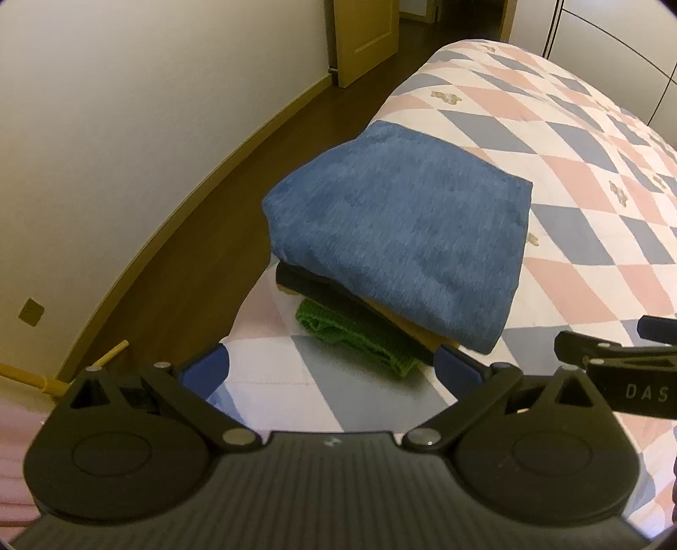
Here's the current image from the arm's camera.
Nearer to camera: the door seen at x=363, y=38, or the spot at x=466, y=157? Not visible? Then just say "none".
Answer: The spot at x=466, y=157
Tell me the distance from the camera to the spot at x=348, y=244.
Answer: Around 308 mm
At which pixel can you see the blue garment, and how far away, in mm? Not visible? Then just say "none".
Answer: x=402, y=236, 311 mm
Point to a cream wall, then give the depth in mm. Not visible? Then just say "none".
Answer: x=126, y=126, 823 mm
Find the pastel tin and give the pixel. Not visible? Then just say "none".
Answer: none
